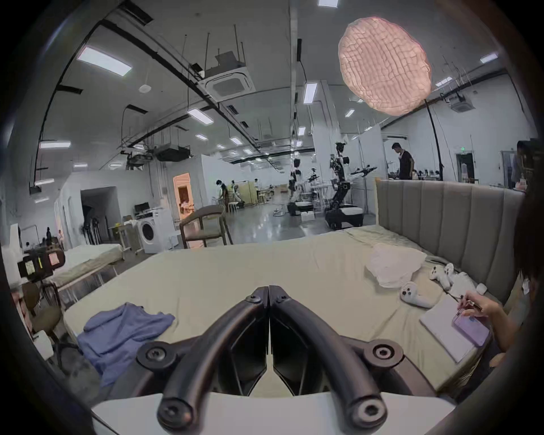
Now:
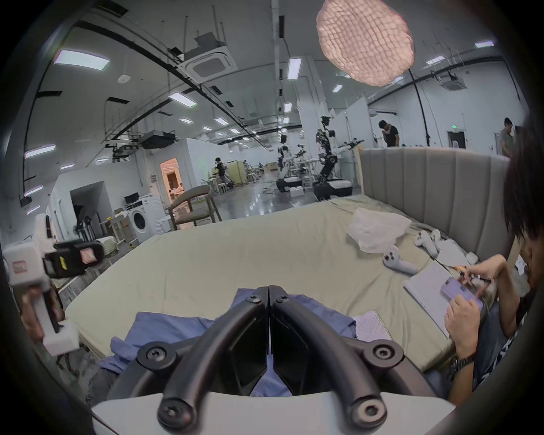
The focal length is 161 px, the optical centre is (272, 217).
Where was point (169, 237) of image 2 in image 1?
[179, 255]
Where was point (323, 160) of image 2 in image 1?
[336, 186]
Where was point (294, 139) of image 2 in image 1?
[306, 163]
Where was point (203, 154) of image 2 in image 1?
[216, 172]
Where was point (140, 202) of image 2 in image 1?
[151, 214]
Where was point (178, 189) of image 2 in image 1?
[188, 204]
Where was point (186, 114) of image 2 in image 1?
[202, 131]
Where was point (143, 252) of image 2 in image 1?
[151, 266]
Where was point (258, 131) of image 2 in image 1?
[270, 153]
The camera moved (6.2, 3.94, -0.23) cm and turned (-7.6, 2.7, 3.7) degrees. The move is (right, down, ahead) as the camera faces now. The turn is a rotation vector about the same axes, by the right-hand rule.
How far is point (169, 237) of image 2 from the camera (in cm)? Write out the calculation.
Same point in image 1: (179, 255)
Lens distortion: too large to triangulate
Estimated depth ≈ 114.6 cm
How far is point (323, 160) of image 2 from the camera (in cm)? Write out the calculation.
Same point in image 1: (336, 186)
Lens distortion: small
Corrected for the turn = (336, 186) rotated by (7.6, -2.7, -3.7) degrees = (327, 160)
Disparity in x = 327 − 323 = 4 px, too small to triangulate
Estimated depth ≈ 270.5 cm
